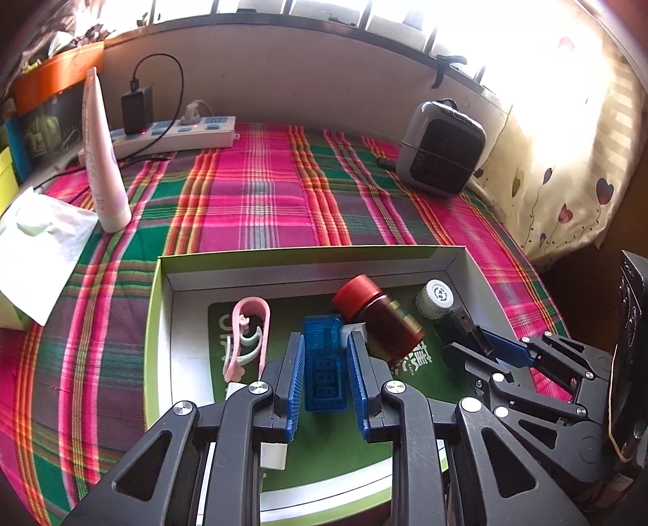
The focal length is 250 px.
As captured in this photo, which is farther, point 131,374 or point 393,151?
point 393,151

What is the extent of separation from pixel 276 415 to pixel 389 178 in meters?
0.341

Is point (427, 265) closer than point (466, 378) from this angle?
No

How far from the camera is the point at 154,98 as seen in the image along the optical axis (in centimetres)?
31.0

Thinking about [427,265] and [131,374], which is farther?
[427,265]

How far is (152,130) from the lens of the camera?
0.804 feet

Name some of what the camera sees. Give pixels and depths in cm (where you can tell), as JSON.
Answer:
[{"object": "red cap", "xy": [358, 295], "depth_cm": 14.8}, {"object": "pink clip", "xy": [251, 336], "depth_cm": 13.4}, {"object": "tissue pack", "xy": [37, 243]}, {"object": "white-pink tube", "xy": [103, 162]}, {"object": "translucent blue USB meter", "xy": [322, 364], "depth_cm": 12.2}, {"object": "shallow box", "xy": [308, 259], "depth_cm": 15.9}]

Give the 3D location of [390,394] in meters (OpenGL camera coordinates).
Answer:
(0.022, -0.039, -0.073)

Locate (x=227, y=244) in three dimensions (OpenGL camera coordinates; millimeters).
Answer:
(-75, 24, -185)

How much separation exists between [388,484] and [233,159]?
344 mm

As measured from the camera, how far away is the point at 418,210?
0.291 meters

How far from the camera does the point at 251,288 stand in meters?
0.162

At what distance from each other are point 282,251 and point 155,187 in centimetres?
18.2

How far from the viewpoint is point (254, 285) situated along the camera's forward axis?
0.530 ft

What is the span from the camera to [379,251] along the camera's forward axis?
173 millimetres

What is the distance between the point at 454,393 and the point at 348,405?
8.3 cm

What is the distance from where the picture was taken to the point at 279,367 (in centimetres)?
9.0

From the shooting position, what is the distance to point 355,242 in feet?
0.729
